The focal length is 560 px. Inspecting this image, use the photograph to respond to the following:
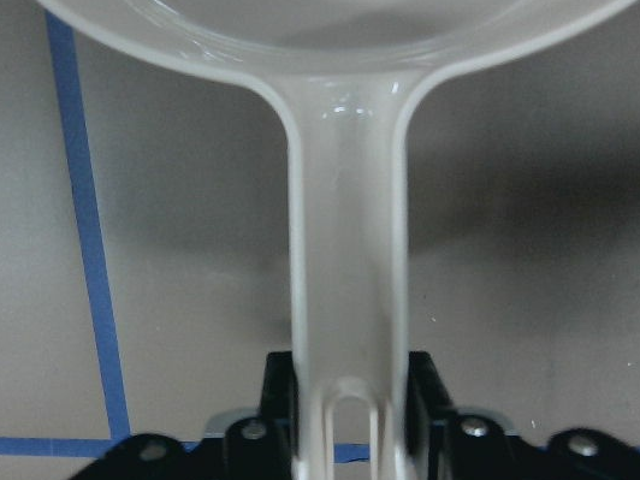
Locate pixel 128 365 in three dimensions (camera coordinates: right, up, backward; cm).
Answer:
(-8.3, -5.4, -24.3)

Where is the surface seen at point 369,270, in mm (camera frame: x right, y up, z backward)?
(14, -9, -161)

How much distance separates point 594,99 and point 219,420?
0.568ft

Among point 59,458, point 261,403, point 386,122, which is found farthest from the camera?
point 59,458

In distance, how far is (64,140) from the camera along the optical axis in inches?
8.64

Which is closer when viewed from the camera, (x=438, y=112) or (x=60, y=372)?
(x=438, y=112)

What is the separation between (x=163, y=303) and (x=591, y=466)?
0.581 feet

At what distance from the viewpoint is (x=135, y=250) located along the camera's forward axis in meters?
0.229

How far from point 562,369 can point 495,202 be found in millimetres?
76

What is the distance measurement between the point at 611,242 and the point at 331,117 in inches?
5.04

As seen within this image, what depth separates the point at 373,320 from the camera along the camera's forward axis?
0.161 m

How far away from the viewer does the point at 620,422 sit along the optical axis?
0.774ft

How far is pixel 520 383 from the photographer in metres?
0.234

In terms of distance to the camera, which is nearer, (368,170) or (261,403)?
(261,403)

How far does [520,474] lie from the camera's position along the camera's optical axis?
0.087m

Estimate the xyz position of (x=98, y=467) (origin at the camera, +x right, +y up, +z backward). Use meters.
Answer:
(-0.039, -0.040, -0.098)

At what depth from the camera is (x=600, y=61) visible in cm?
20.1

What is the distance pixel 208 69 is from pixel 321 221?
53mm

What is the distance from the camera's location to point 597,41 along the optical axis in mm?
199

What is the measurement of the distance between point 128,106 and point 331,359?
127 mm

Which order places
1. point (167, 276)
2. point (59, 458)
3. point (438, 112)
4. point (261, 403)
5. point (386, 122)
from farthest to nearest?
1. point (59, 458)
2. point (167, 276)
3. point (438, 112)
4. point (386, 122)
5. point (261, 403)

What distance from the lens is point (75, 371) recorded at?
0.245m
